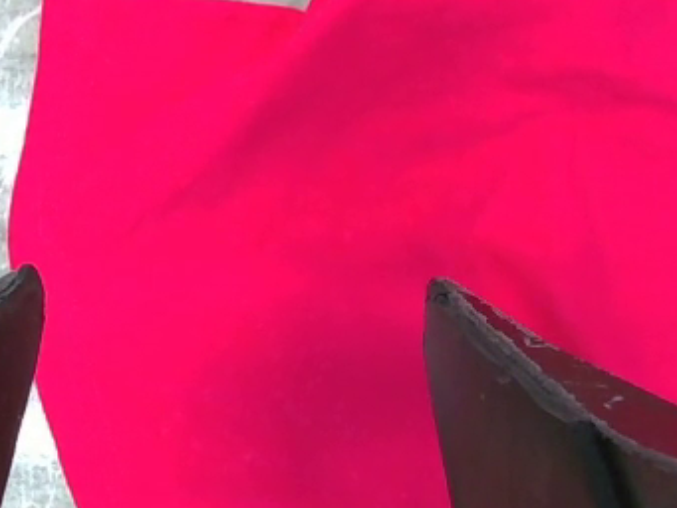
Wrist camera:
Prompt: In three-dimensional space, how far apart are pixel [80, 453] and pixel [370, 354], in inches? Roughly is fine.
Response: about 4 in

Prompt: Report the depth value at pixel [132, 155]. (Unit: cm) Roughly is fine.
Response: about 28 cm

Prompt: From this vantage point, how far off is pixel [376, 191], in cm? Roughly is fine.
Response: about 29 cm

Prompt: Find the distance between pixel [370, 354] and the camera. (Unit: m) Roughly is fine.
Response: about 0.30 m

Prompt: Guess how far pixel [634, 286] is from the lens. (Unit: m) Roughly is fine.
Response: about 0.31 m

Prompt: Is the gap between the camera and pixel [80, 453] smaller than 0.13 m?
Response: no

